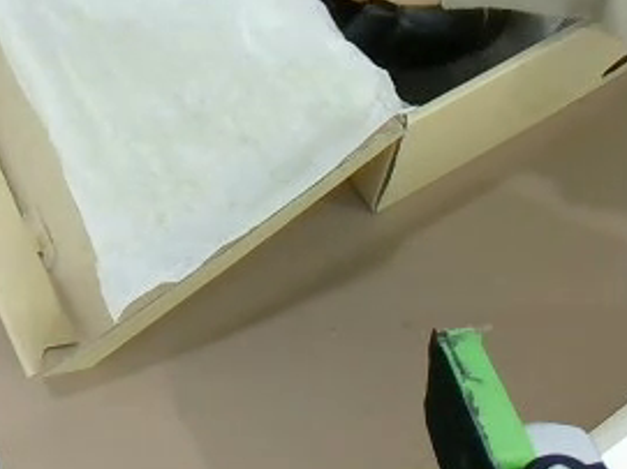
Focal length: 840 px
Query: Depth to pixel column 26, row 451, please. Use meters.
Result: I'd say 0.416 m.
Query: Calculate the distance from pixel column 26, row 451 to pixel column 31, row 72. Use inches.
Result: Somewhere around 8.4 in.
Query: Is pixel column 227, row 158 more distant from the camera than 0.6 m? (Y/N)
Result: N
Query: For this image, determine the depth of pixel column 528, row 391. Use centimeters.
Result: The depth is 44.1 cm.
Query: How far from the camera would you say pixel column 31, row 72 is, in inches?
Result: Around 17.9 in.
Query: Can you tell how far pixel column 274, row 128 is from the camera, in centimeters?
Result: That's 37.9 cm.
